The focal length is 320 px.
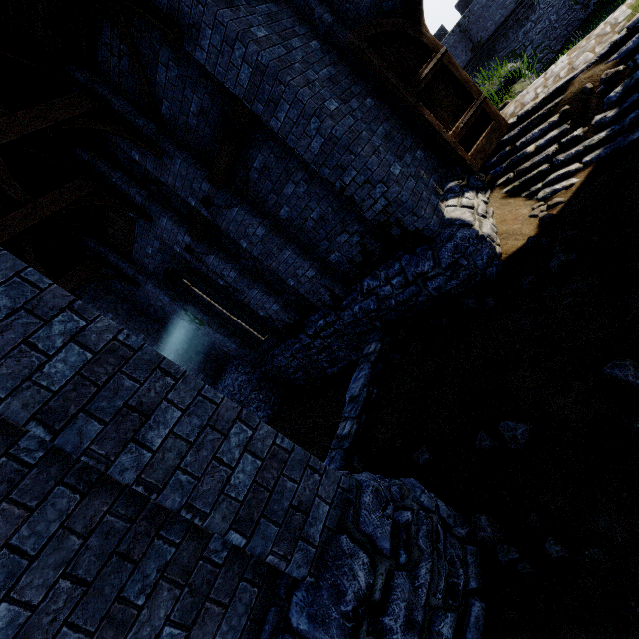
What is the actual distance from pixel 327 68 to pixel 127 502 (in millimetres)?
7534

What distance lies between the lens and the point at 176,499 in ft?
7.27

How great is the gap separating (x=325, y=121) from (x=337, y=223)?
6.56ft

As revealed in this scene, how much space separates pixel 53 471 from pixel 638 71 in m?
8.87

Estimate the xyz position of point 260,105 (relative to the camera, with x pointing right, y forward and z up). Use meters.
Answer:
(-0.98, 5.28, 3.54)

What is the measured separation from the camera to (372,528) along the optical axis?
270 centimetres

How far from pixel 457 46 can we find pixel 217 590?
3520cm

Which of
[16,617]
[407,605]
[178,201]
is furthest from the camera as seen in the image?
[178,201]

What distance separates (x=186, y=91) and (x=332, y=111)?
292cm

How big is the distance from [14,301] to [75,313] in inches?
13.4

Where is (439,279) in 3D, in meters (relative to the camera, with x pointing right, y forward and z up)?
(2.22, 5.90, 0.75)

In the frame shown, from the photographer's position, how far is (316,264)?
7688 mm

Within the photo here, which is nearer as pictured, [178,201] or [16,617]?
[16,617]

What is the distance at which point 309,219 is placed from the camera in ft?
22.6

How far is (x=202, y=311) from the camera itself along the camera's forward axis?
38.8 feet

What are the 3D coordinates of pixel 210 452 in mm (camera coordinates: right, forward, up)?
(-832, 2432, -1014)

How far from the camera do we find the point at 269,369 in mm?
12227

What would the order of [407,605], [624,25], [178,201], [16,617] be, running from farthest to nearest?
[178,201] > [624,25] > [407,605] > [16,617]

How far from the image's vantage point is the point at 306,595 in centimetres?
243

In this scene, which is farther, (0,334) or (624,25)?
(624,25)

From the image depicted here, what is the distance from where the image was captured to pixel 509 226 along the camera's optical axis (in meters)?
5.86

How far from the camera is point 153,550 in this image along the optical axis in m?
2.28

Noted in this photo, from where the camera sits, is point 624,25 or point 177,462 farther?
point 624,25
